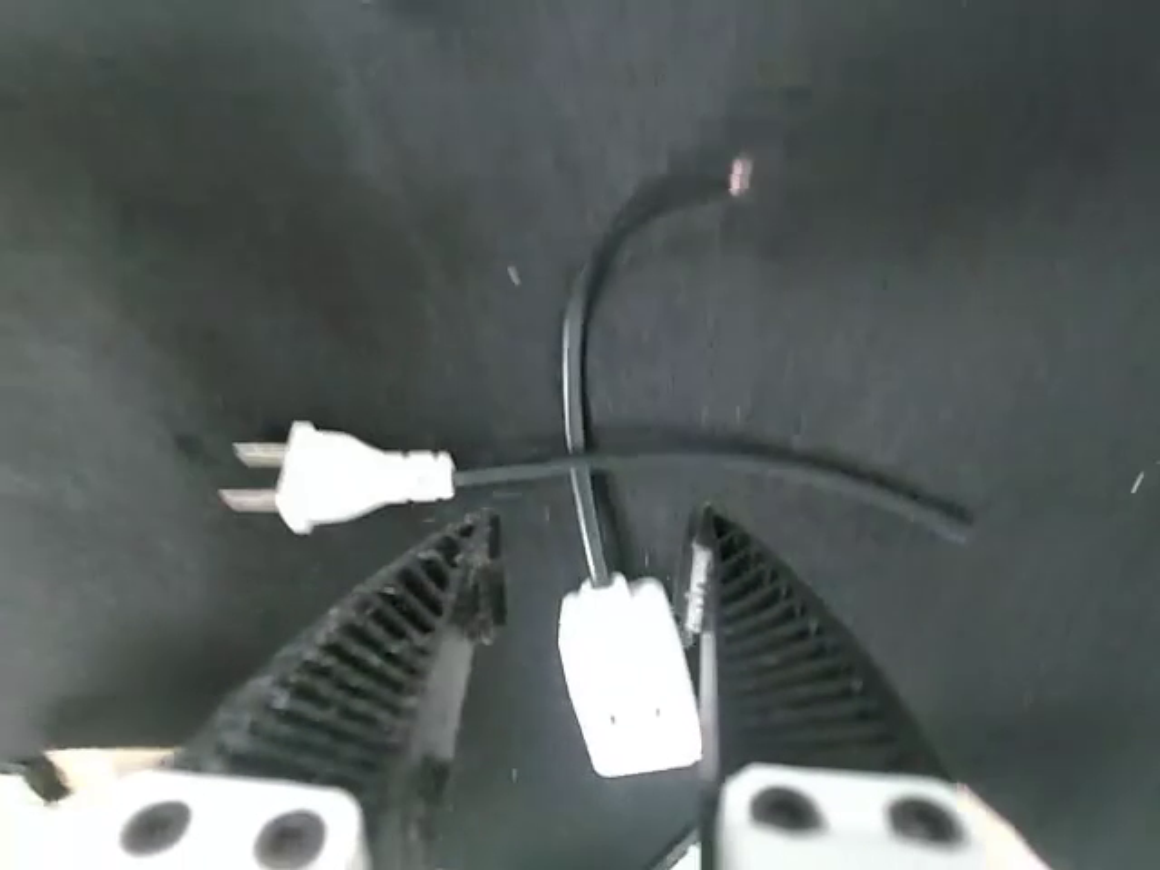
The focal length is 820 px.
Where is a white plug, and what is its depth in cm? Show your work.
Location: (336, 479)
Opposite edges: (330, 523), (349, 435)
Size in the image = √((349 - 330)² + (523 - 435)²) = 90 px
Actual size ≈ 2.3 cm
Depth = focal length × actual size / size in the image = 820 × 2.3 / 90 = 21.0 cm
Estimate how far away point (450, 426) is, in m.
0.20
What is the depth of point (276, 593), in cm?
22.6
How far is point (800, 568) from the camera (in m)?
0.21
